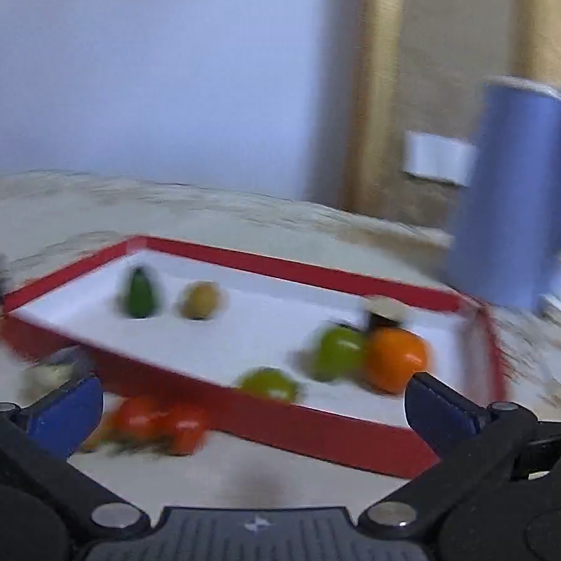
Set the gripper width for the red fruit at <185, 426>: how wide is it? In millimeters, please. 22
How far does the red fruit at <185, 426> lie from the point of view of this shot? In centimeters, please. 21.5
